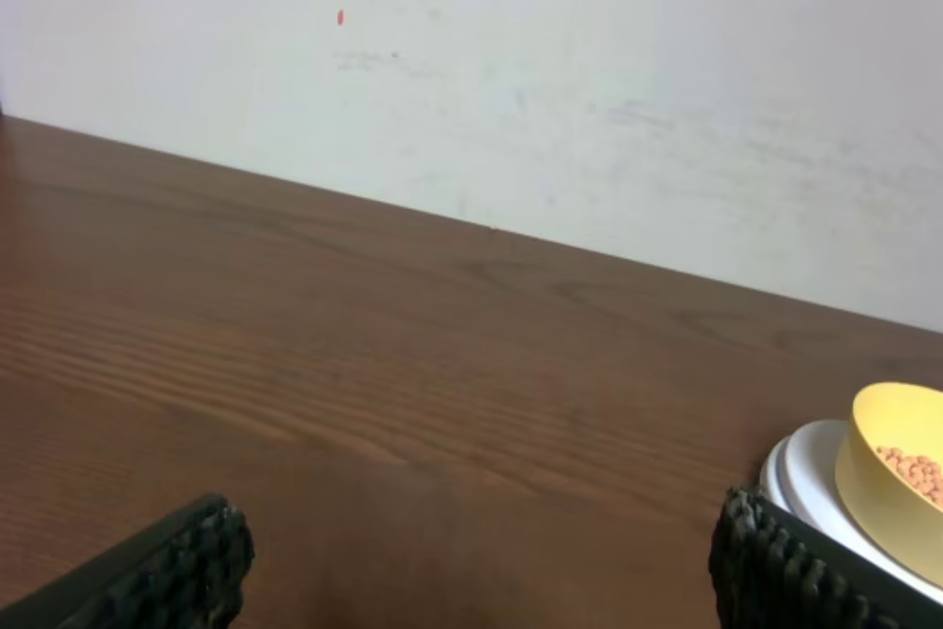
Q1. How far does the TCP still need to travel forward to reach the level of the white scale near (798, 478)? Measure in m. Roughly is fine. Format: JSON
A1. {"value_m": 0.18}

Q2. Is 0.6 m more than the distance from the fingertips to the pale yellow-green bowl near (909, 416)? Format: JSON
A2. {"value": true}

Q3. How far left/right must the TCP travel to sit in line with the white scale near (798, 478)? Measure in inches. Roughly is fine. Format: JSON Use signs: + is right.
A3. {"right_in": 7}

